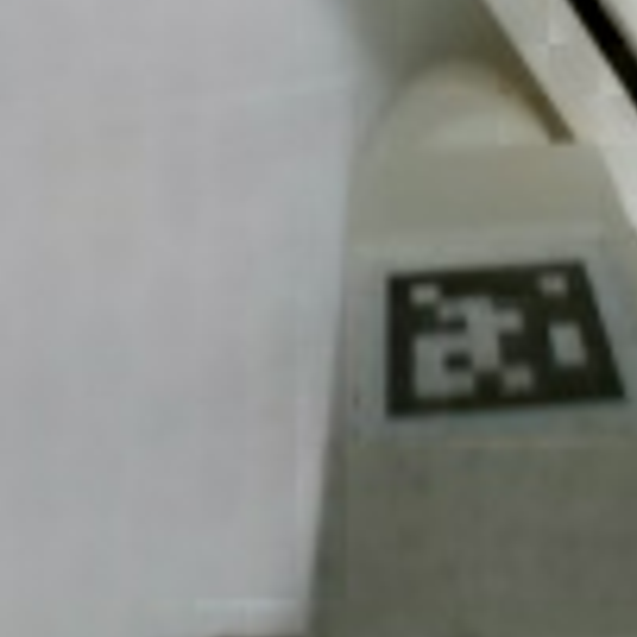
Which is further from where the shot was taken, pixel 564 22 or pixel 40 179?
pixel 40 179

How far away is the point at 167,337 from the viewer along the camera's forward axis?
5.98 inches

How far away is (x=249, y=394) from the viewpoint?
153mm

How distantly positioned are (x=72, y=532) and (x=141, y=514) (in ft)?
0.033

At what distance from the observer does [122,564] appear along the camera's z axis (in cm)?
15.8

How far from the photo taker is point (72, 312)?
152 mm

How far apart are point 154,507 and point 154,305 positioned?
0.018 m

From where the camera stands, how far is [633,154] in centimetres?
11.8

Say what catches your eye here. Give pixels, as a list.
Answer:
- leg [514, 375]

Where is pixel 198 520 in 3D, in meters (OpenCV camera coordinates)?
(-0.018, 0.017, 0.157)

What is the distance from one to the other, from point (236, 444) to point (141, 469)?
0.014 m

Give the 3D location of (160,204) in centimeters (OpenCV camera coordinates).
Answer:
(-2.3, -0.9, 14.8)

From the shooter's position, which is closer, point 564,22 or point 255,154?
point 564,22

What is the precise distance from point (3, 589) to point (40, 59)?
1.80 inches

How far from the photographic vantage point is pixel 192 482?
0.511 feet

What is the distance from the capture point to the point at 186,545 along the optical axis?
15.7 cm

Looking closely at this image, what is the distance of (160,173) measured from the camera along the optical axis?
0.485ft
